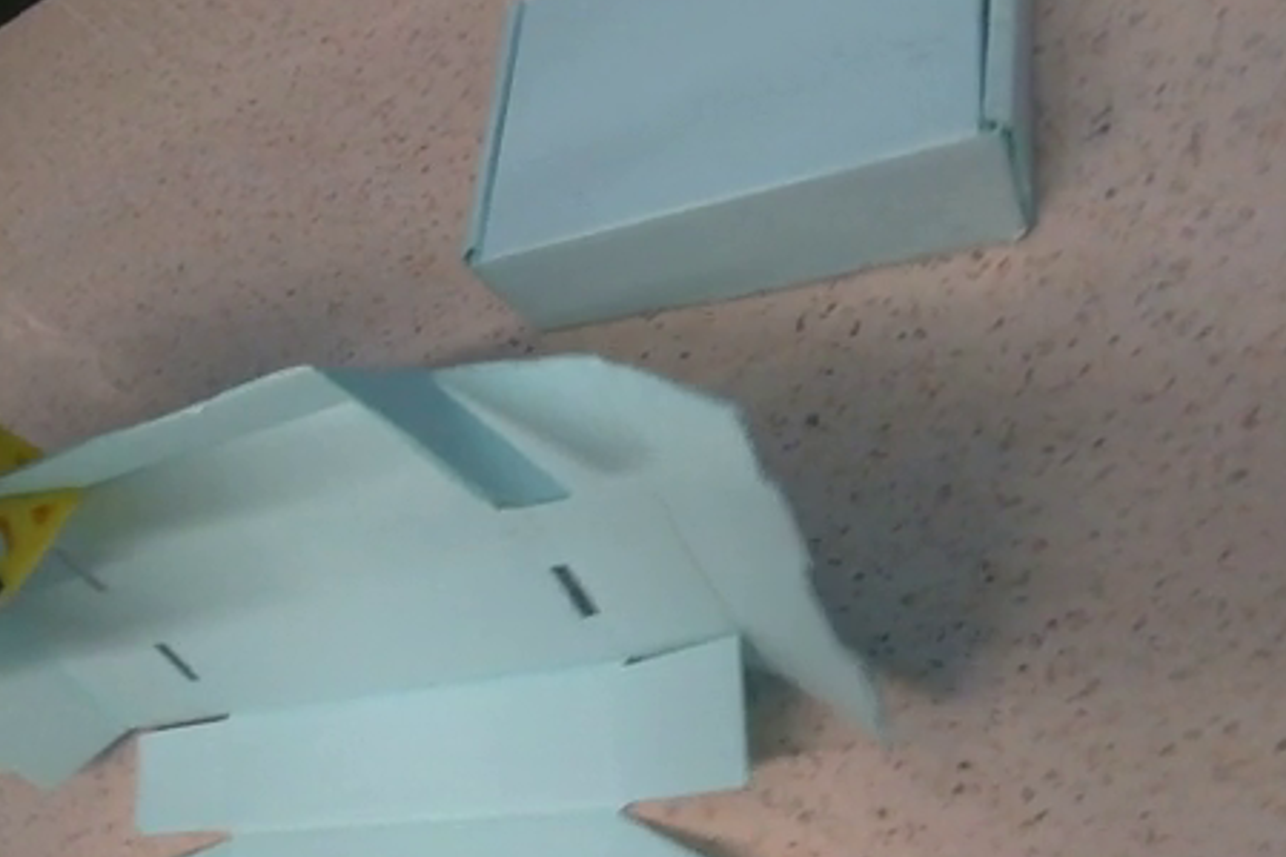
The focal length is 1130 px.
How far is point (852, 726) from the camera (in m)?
0.27
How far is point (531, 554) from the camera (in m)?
0.28
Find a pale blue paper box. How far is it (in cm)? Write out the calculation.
Location: (777, 98)
Edges: (488, 141), (1027, 48)
Apparent size = sqrt((1027 - 488)^2 + (141 - 48)^2) = 547 px
Actual size: about 15.3 cm
Distance = focal length * actual size / apparent size = 1130 * 15.3 / 547 = 31.6 cm
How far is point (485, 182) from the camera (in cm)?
34.1
